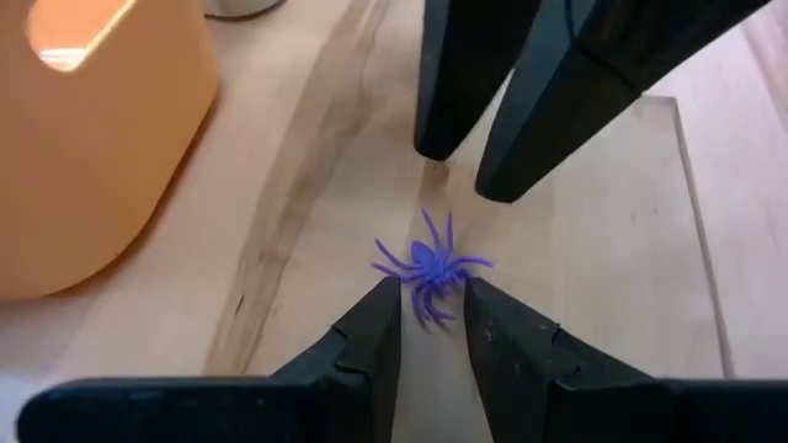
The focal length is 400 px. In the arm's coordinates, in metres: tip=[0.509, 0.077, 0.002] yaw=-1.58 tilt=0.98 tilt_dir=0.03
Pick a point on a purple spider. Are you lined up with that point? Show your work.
Purple spider: pixel (436, 270)
Where the gripper would land if it went straight down: (434, 299)
Error right in the image ≈ 0.001 m
Error up in the image ≈ 0.009 m
Image right, in the arm's axes = (cos(yaw), sin(yaw)) = (cos(-1.58), sin(-1.58)) = (-0.009, -1.000)
Image up, in the arm's axes = (-sin(yaw), cos(yaw)) = (1.000, -0.009)
Move = error right × image right + error up × image up = 0.001 × (-0.009, -1.000) + 0.009 × (1.000, -0.009) = (0.009, -0.001) m
Target = tip + move = (0.509, 0.077) + (0.009, -0.001) = (0.518, 0.076) m
Length of the move = √(0.009² + (-0.001)²) = 0.009 m
Lined up (within 0.02 m)? 0.009 < 0.02, so yes
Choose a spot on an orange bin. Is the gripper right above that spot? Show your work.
Orange bin: pixel (107, 71)
Where the gripper would land if it went straight down: (434, 299)
Error right in the image ≈ -0.081 m
Error up in the image ≈ 0.042 m
Image right, in the arm's axes = (cos(yaw), sin(yaw)) = (cos(-1.58), sin(-1.58)) = (-0.009, -1.000)
Image up, in the arm's axes = (-sin(yaw), cos(yaw)) = (1.000, -0.009)
Move = error right × image right + error up × image up = -0.081 × (-0.009, -1.000) + 0.042 × (1.000, -0.009) = (0.043, 0.081) m
Target = tip + move = (0.509, 0.077) + (0.043, 0.081) = (0.552, 0.158) m
Length of the move = √(0.043² + 0.081²) = 0.092 m
Lined up (within 0.02 m)? 0.092 ≥ 0.02, so no
